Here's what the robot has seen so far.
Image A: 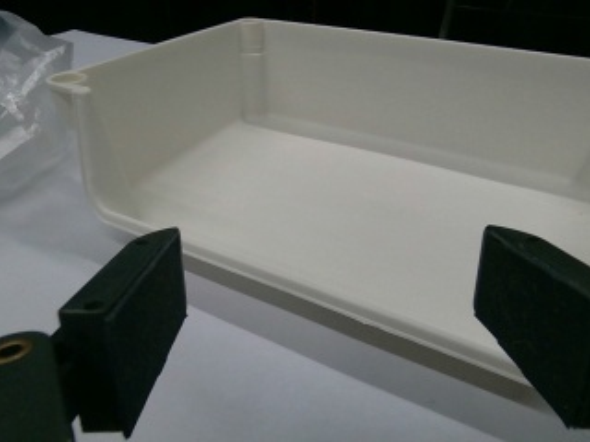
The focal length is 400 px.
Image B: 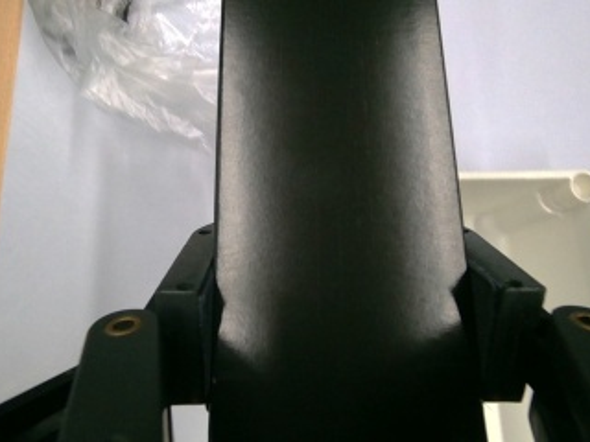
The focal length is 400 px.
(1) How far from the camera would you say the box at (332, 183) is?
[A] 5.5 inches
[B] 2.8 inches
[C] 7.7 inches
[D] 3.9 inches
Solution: [B] 2.8 inches
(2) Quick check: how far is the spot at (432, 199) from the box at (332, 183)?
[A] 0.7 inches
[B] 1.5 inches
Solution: [A] 0.7 inches
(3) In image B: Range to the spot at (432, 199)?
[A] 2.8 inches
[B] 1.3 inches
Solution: [A] 2.8 inches
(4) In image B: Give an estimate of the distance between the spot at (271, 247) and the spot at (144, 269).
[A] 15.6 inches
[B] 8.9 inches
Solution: [B] 8.9 inches
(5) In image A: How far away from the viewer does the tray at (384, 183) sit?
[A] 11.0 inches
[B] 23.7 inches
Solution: [A] 11.0 inches
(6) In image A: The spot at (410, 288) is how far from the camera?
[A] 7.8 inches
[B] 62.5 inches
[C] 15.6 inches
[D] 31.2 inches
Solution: [A] 7.8 inches
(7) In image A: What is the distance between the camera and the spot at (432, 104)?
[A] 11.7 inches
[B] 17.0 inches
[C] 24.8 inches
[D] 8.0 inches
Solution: [A] 11.7 inches
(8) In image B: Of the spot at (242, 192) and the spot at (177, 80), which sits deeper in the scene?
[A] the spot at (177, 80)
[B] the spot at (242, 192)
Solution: [A] the spot at (177, 80)
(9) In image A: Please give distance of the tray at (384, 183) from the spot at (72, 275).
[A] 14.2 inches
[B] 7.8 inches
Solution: [B] 7.8 inches
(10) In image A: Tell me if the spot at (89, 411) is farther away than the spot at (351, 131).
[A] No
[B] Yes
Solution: [A] No
